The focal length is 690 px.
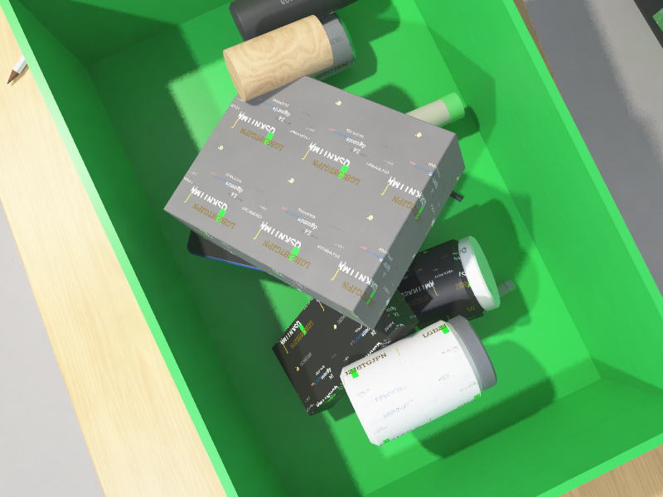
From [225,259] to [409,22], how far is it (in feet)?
1.198

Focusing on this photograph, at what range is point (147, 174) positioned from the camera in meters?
0.797

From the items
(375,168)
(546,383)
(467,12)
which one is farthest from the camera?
(546,383)

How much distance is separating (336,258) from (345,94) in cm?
15.5

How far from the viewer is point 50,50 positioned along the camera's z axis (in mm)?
658

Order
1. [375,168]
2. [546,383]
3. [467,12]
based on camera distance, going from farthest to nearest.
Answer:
1. [546,383]
2. [467,12]
3. [375,168]

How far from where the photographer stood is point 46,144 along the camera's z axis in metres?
0.800

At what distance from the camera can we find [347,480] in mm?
780

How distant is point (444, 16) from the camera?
0.746 meters

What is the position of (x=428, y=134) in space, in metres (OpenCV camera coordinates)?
(0.082, -0.096, 0.583)

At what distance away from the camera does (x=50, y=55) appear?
0.644m

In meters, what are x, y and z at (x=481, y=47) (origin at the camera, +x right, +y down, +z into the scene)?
(0.150, -0.201, 0.689)

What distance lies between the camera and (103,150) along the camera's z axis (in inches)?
26.79

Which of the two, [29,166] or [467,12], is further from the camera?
[29,166]

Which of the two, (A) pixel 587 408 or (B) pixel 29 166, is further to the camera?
(B) pixel 29 166

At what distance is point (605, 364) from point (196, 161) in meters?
0.492

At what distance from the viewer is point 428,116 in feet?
2.462

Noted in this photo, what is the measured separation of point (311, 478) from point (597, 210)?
16.78 inches

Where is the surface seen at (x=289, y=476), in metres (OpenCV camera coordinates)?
(-0.047, 0.258, 0.778)

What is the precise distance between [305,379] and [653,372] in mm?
341

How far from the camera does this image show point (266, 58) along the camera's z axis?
0.616 meters

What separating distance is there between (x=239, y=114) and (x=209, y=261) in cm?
20.8
